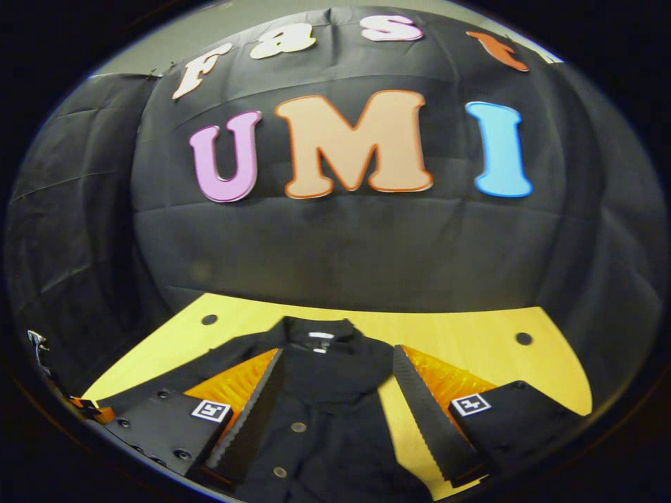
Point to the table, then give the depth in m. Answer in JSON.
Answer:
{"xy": [470, 342], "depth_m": 0.391}

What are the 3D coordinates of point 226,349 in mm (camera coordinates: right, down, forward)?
(-234, 233, 411)

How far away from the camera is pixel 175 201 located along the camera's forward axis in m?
0.665

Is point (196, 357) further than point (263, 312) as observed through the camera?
No

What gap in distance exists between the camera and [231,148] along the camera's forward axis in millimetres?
557

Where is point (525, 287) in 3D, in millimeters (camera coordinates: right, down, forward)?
(532, 96, 475)

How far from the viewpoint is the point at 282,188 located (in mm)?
557

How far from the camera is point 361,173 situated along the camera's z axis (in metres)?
0.504

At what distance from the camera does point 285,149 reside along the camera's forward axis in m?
0.521

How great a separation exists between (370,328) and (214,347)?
35.9 cm

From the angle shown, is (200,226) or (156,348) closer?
(156,348)

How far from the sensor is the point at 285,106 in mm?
478

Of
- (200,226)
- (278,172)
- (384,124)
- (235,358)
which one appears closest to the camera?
(235,358)

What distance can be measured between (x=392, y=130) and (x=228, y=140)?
1.487 feet

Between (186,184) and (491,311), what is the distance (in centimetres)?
101.8

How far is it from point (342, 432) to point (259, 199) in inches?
23.85

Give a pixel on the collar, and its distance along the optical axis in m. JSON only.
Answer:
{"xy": [316, 332], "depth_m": 0.457}

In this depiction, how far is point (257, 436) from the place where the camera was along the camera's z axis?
6.5cm

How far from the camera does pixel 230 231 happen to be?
63.5 centimetres
